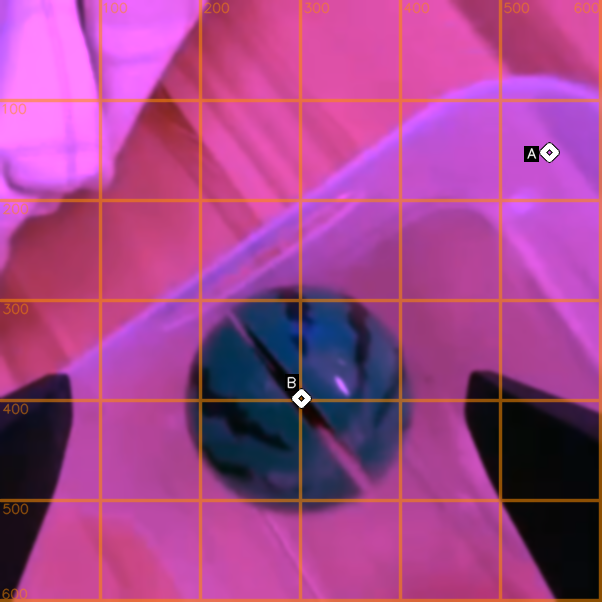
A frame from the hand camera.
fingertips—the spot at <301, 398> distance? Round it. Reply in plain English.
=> The spot at <301, 398> is 2cm away.
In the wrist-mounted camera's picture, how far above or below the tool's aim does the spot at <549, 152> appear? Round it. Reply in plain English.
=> That's 4cm up, gripper frame.
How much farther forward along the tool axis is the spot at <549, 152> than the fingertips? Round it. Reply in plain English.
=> That'd be 7cm.
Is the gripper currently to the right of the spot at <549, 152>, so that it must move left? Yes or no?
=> no
